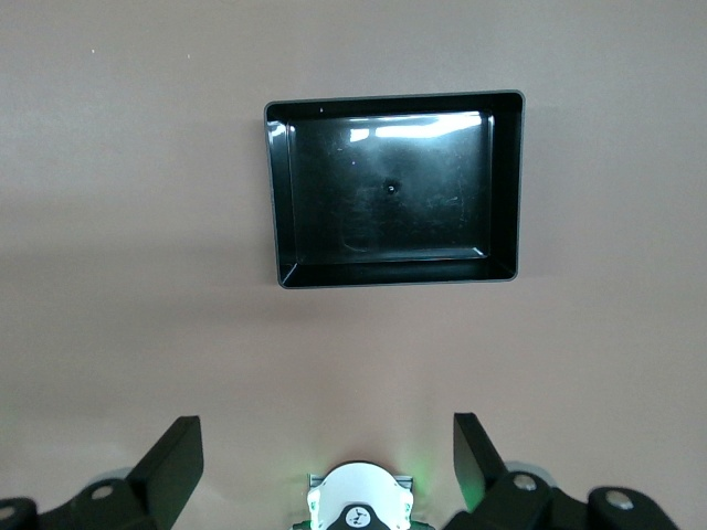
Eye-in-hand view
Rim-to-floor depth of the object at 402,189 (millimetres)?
71 millimetres
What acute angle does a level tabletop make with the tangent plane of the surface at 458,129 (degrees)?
0 degrees
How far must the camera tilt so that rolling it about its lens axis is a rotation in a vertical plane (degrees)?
77 degrees
